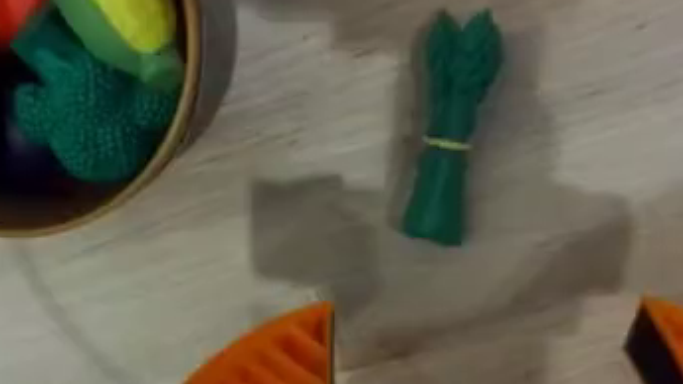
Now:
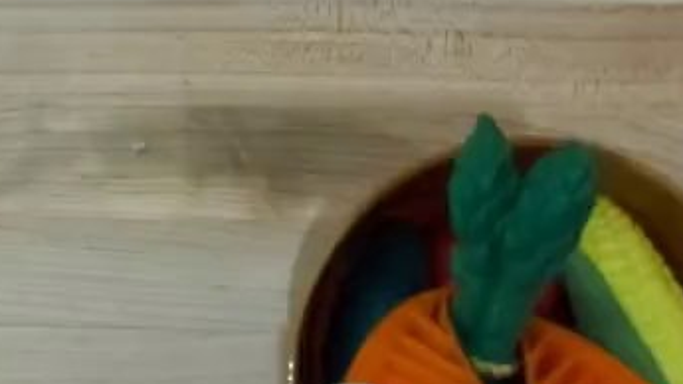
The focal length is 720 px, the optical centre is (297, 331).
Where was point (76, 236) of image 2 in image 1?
out of view
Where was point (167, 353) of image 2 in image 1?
out of view
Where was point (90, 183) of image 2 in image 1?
out of view
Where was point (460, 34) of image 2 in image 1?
out of view
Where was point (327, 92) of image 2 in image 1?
out of view
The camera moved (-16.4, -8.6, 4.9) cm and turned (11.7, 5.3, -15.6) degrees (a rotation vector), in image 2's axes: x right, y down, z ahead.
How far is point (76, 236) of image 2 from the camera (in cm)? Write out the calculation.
In image 1: out of view, so can't triangulate
Depth by eye ≈ 29.3 cm
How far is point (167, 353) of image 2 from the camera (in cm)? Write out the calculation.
In image 1: out of view, so can't triangulate
Depth by eye ≈ 29.5 cm
